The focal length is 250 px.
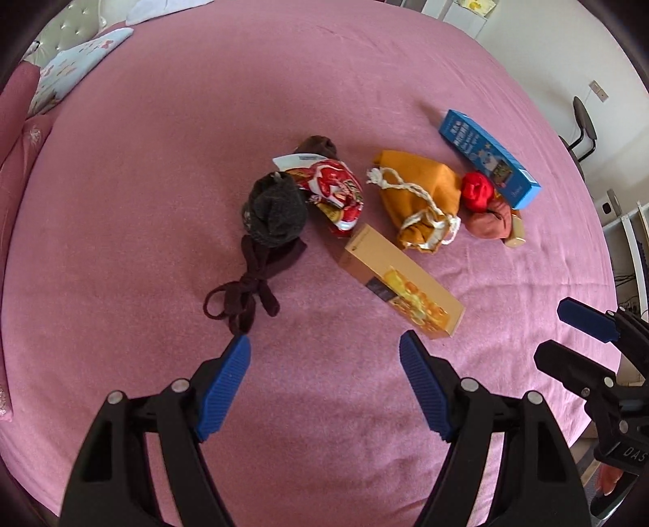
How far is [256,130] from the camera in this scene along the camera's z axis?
26.8 cm

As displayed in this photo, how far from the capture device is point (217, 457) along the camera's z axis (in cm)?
16.9

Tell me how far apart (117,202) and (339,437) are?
0.360 metres

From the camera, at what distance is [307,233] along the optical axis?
0.243 meters

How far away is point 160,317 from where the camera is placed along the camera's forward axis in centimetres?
19.9

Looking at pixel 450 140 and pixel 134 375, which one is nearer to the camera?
pixel 134 375

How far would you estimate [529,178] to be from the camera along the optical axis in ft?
0.710

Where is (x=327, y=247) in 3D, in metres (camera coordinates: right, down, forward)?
(0.002, -0.024, 0.242)

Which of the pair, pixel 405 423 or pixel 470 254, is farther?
pixel 470 254

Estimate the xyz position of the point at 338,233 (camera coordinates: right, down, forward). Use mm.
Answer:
(12, -35, 223)

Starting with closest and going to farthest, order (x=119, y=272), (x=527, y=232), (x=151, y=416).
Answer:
(x=151, y=416)
(x=119, y=272)
(x=527, y=232)

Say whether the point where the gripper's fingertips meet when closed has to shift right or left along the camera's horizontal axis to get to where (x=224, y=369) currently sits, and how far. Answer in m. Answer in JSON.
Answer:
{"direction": "left", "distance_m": 0.039}

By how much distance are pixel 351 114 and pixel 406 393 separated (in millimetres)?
352

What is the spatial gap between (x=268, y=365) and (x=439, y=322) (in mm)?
155

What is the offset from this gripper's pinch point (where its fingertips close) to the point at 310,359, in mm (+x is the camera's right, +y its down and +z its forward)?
(-12, 43, 81)

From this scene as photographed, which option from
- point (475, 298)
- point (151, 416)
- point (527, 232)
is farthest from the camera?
point (527, 232)

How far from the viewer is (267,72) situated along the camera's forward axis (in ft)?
1.005

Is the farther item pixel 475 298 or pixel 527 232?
pixel 527 232

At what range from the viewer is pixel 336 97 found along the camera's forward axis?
305mm

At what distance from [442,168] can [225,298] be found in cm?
26.4

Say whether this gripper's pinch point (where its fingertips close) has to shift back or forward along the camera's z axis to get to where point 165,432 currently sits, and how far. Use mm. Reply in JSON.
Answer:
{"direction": "back", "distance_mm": 82}

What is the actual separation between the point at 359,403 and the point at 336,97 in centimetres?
39.5

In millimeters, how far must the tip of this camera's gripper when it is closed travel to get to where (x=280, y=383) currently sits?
104

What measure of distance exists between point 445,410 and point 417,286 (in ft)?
0.493

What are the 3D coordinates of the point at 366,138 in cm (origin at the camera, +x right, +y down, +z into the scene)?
(5.3, -17.5, 28.8)

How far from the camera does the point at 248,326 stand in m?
0.212

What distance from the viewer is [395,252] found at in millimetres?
212
